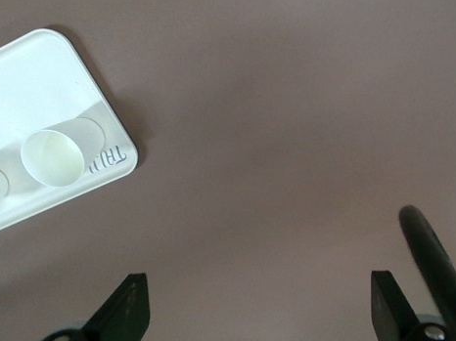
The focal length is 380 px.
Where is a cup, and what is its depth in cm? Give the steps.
Pixel: (55, 153)
Opposite edges: (55, 125), (75, 182)
Size in pixels = sqrt((75 - 55)^2 + (182 - 125)^2) = 60 px
Actual size: about 7.5 cm
Distance from the camera = focal length * actual size / size in pixels = 380 * 7.5 / 60 = 47.5 cm
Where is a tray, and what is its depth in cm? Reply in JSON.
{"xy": [27, 79], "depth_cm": 50.1}
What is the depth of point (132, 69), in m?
0.500
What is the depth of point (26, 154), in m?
0.459
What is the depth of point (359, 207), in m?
0.576
